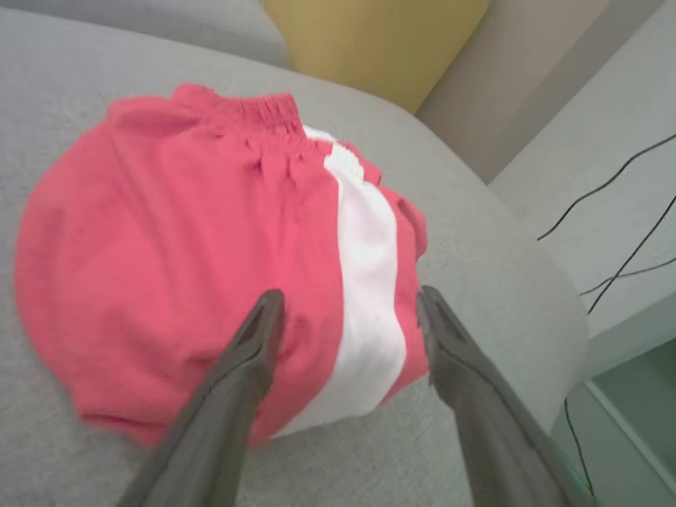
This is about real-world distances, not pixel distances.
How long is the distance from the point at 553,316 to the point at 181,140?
1.351ft

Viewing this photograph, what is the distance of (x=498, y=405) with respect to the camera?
2.56 inches

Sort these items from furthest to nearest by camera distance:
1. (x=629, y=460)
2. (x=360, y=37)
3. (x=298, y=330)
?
(x=629, y=460) → (x=360, y=37) → (x=298, y=330)

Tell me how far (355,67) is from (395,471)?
0.647 meters

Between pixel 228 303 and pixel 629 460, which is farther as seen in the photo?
pixel 629 460

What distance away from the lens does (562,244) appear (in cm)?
86.1

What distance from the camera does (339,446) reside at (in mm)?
162

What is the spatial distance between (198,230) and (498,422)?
100 millimetres

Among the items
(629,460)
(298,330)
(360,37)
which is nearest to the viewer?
(298,330)

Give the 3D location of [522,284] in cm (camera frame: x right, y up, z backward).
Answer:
(21.5, -3.6, -39.0)

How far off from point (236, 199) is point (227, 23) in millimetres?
576

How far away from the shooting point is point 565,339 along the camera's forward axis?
1.196 ft

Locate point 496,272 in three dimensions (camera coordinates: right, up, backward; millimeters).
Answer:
(175, -21, -372)

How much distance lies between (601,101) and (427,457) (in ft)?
3.135

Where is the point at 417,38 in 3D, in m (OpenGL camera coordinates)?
(0.150, 0.403, -0.647)

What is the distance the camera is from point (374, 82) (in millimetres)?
678

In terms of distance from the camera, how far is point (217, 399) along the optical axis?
6.7 centimetres

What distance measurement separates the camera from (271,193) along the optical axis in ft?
0.428

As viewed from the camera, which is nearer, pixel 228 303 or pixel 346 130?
pixel 228 303

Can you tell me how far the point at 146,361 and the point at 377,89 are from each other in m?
0.710

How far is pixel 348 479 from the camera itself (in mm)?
155

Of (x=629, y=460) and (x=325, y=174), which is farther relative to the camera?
(x=629, y=460)

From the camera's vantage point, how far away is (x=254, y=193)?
0.131 m
